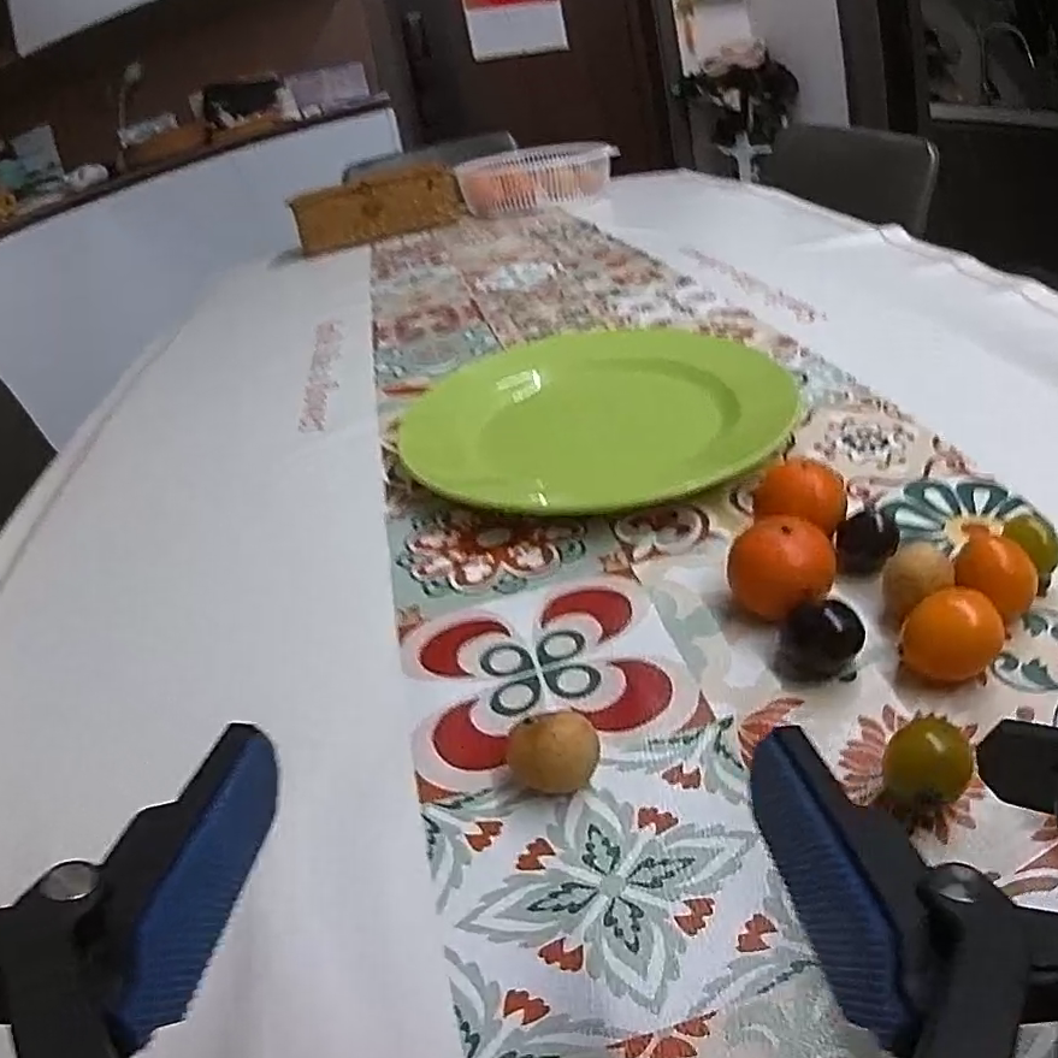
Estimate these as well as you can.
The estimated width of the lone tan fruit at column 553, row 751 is 28 millimetres.
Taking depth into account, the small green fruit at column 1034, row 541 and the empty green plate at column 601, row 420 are 237 millimetres apart.
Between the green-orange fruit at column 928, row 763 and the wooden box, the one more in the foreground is the green-orange fruit.
